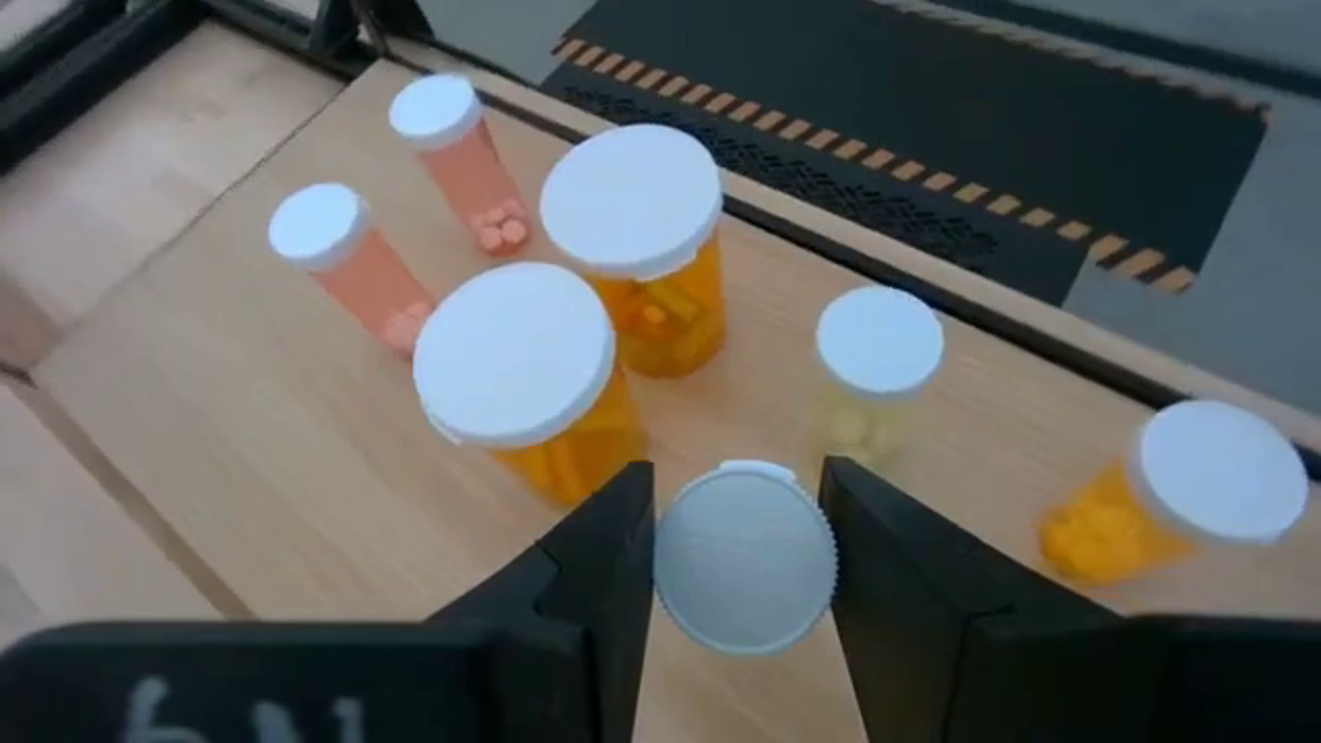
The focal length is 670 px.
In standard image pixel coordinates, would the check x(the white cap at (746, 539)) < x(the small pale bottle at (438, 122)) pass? no
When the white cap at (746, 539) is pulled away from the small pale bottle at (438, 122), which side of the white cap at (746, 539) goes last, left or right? left
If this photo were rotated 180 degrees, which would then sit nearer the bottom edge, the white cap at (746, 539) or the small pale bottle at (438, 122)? the small pale bottle
